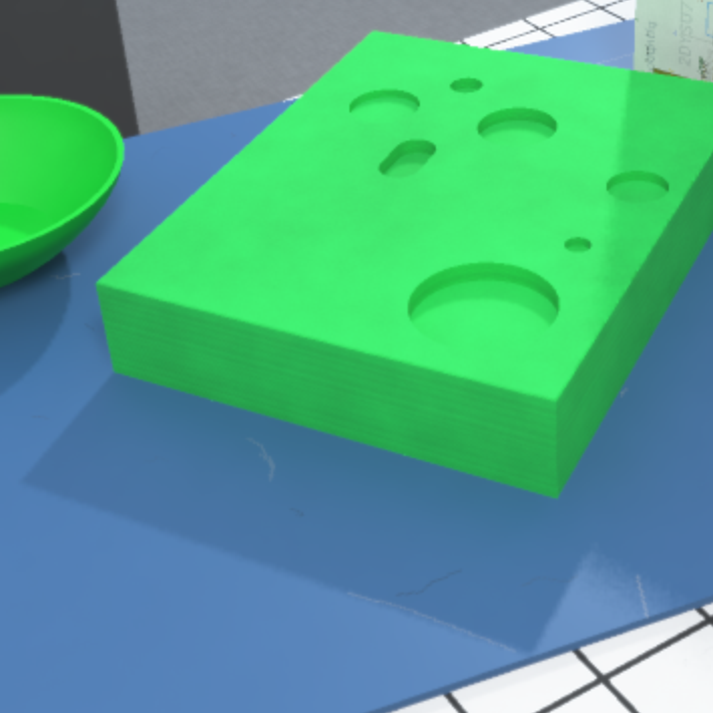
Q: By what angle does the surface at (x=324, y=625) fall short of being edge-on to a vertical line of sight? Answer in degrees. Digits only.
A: 90
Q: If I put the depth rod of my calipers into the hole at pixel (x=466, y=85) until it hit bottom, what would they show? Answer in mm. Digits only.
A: 4
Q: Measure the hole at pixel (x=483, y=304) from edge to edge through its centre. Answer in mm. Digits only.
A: 45
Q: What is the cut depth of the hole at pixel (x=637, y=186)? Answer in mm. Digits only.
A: 4
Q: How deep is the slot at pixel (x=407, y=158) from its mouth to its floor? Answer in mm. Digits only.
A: 6
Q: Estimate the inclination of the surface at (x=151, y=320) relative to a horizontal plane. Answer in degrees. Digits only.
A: 90
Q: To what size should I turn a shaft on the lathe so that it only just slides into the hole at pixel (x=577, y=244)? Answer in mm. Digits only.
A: 9
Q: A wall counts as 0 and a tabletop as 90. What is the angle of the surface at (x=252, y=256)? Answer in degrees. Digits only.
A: 90
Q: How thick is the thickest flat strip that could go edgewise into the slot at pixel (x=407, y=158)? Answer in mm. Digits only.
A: 15
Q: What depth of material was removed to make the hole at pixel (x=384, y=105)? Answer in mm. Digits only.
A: 3
